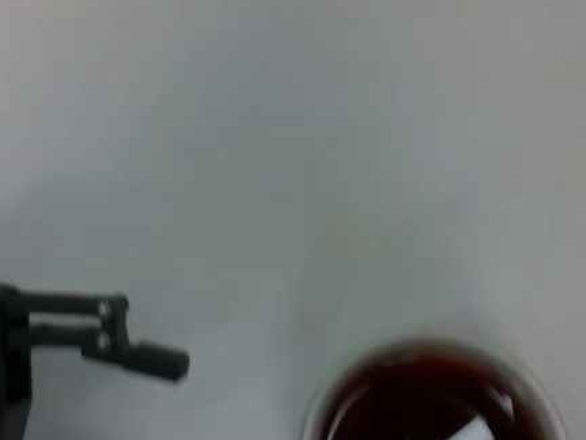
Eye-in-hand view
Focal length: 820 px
Compute the depth of pixel <344, 433> in camera coordinates. I need it in inches.

12.1

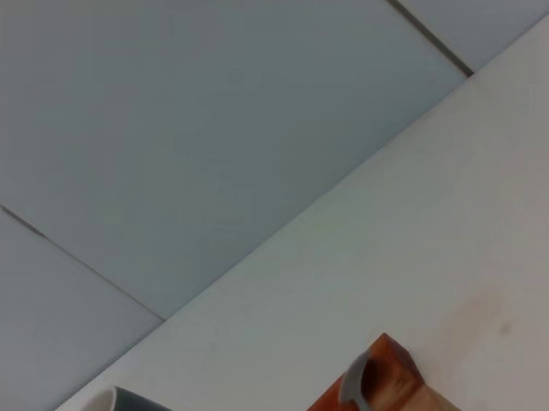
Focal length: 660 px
Compute the depth of pixel <83, 47> in camera coordinates. I need it in inches.

20.5

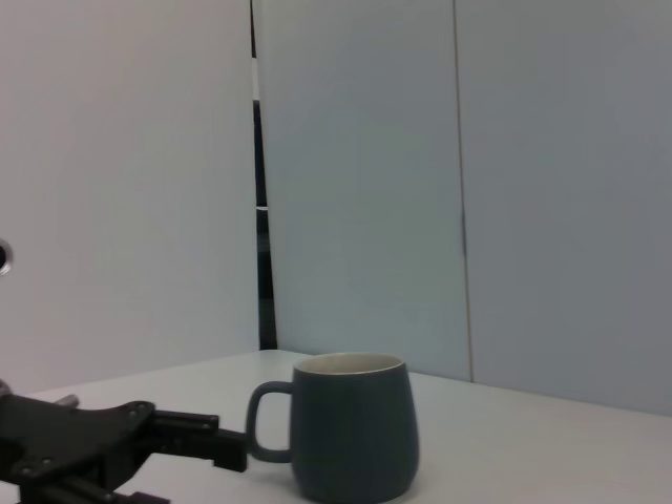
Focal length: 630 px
Compute the depth of pixel <103, 344> in camera coordinates. I need it in inches.

33.9

